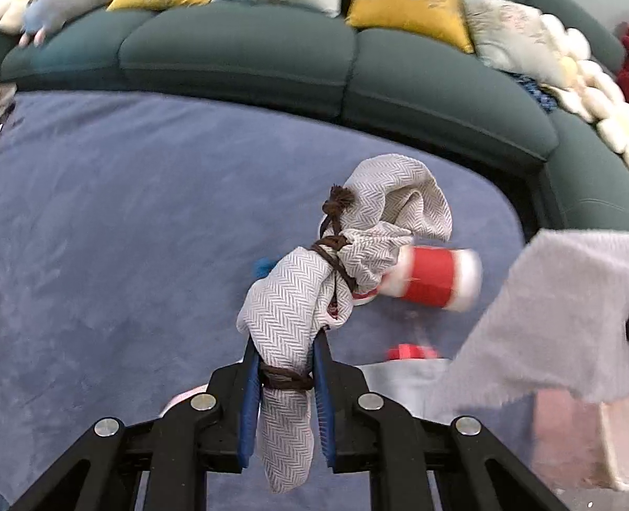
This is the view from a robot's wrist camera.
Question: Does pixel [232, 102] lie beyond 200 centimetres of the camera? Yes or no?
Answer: No

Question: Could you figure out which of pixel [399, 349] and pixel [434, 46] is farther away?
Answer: pixel [434, 46]

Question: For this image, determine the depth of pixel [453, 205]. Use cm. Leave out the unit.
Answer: 41.7

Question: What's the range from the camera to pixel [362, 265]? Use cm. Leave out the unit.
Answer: 12.1

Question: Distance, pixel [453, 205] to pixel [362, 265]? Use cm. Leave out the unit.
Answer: 35.2

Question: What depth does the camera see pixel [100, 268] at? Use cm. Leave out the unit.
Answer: 28.4

